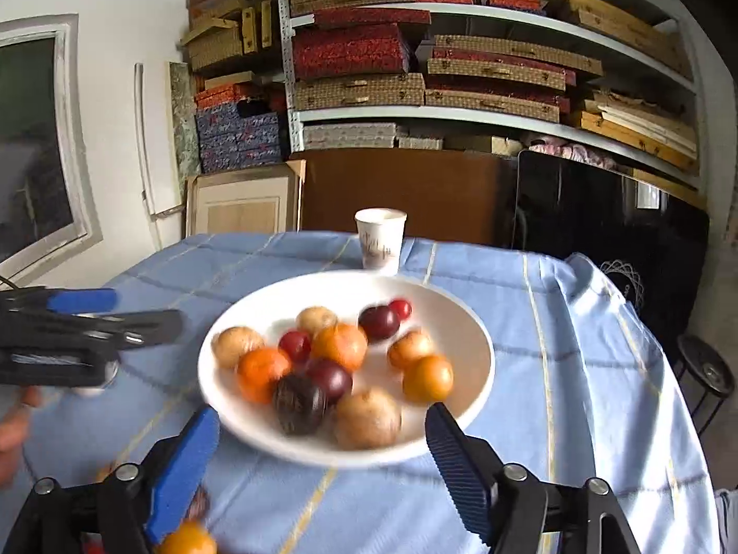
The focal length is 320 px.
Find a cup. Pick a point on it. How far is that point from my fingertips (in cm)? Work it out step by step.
Where the fingertips would meet: pixel (326, 411), depth ≈ 12.9 cm
Cup: pixel (380, 227), depth ≈ 41.6 cm
Forward = object depth - fingertip depth = 41.6 - 12.9 = 28.7 cm
Right of the fingertips ≈ 7.6 cm
Down from the fingertips ≈ -16.5 cm
Straight-line distance = √(forward² + right² + down²) = √(28.7² + 7.6² + (-16.5)²) = 34.0 cm
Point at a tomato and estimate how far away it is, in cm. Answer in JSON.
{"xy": [400, 307], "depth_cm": 32.2}
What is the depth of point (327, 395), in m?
0.224
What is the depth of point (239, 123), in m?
1.337
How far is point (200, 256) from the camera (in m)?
0.589
